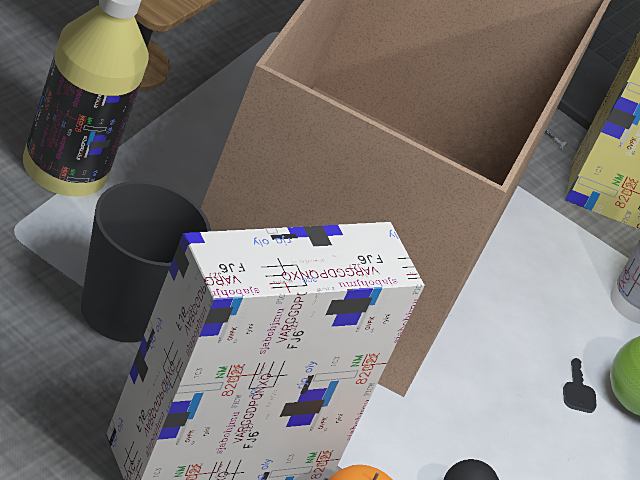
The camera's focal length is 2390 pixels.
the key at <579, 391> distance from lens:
6.2 ft
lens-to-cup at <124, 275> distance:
5.7 ft
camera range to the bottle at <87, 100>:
6.0 ft
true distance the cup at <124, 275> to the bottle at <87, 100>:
0.5 ft
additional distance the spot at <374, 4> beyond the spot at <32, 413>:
1.0 ft
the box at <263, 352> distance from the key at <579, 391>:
1.3 ft
